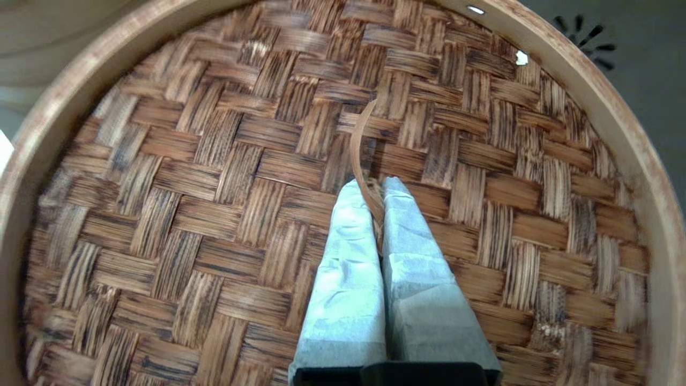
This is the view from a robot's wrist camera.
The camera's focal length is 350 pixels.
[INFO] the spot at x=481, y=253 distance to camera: 5 in
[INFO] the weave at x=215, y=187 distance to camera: 5 in
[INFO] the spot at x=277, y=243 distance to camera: 5 in
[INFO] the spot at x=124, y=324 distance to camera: 5 in
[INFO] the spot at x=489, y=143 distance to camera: 6 in
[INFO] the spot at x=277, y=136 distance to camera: 6 in
